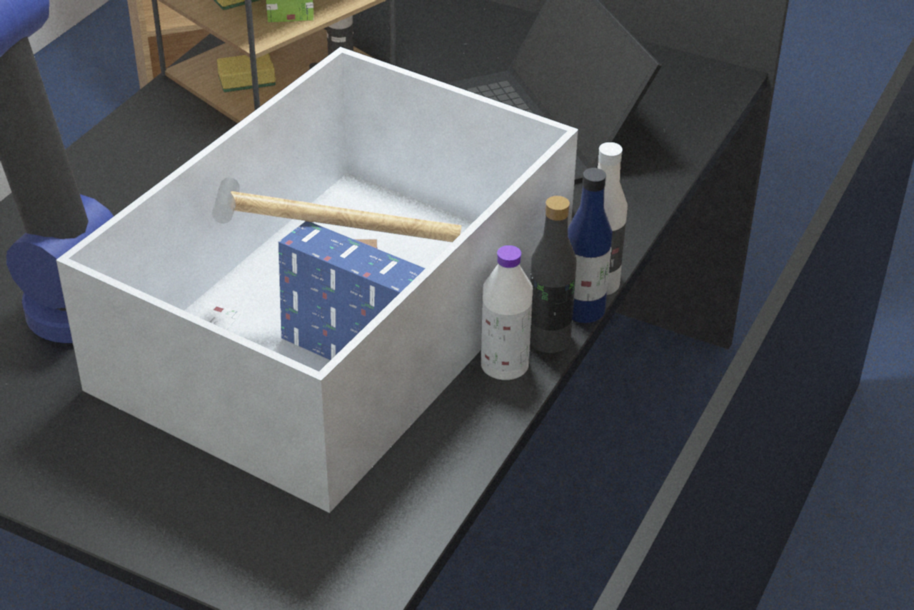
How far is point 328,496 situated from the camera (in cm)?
186.3

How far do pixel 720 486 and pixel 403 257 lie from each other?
63.9 centimetres

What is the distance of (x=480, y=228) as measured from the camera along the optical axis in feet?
6.449

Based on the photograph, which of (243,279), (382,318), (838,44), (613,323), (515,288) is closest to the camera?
(382,318)

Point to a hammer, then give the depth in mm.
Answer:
(325,214), 2044 mm

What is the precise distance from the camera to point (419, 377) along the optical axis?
1968mm

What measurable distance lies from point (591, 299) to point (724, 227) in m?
0.842

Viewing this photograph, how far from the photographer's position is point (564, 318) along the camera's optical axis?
2073mm

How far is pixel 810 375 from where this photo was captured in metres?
2.278

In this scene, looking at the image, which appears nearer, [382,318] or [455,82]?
[382,318]

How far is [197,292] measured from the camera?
217.5cm

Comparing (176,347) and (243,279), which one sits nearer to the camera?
(176,347)

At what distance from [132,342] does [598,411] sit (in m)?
1.230

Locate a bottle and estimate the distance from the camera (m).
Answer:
(553, 281), 2.026 m

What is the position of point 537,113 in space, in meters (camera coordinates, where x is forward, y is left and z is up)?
(2.537, -0.132, 0.314)

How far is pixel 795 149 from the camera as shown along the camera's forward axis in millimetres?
3603

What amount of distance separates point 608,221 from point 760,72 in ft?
2.397

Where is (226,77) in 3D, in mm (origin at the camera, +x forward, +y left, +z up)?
(2565, 382, 377)

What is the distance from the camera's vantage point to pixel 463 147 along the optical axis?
2252 millimetres
